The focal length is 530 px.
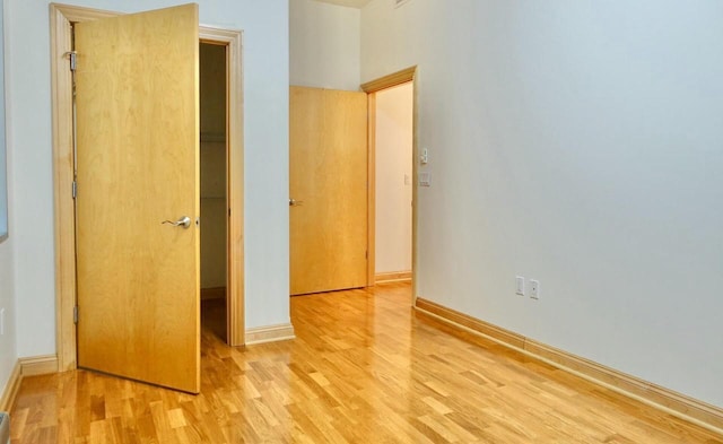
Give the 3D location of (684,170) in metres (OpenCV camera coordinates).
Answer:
(1.52, -0.25, 2.48)

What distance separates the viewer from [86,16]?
2984 mm

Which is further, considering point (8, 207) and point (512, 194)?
point (512, 194)

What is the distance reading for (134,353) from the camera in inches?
114

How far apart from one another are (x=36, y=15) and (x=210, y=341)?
7.27 ft

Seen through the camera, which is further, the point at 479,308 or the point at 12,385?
the point at 479,308

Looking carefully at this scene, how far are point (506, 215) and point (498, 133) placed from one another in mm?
563

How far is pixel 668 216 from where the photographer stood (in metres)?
2.56

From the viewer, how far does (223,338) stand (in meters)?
3.71

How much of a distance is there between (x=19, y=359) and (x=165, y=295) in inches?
35.9

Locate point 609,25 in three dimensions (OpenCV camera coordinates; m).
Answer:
(1.33, -1.06, 2.83)

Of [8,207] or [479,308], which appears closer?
[8,207]

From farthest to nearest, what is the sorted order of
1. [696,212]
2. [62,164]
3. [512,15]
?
1. [512,15]
2. [62,164]
3. [696,212]

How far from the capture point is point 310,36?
17.0ft

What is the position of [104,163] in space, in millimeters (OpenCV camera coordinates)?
(-1435, -328, 2934)

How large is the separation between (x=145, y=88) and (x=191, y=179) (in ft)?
1.90

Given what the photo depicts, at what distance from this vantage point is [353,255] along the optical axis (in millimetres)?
5340

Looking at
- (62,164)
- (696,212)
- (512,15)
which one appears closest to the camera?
(696,212)

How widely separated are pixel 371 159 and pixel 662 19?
3.16 metres

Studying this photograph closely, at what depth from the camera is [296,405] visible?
102 inches

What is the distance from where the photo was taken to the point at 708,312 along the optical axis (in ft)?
7.87

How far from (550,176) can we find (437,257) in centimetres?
131

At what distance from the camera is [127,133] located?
2.88 m
